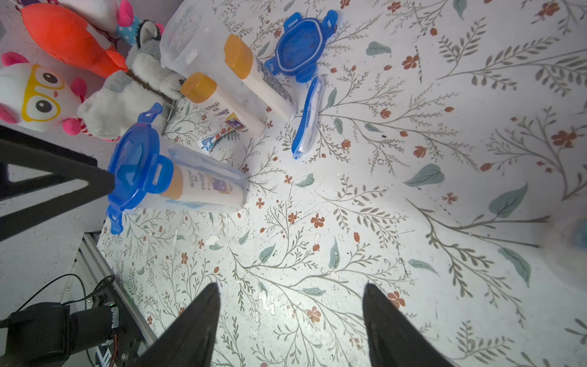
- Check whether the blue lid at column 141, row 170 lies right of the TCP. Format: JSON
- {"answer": false}
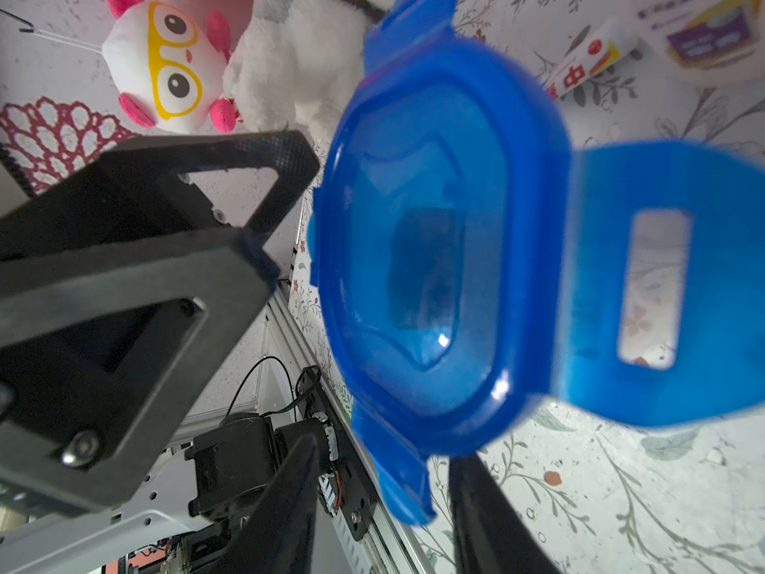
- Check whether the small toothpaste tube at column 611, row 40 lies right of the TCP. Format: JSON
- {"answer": true}
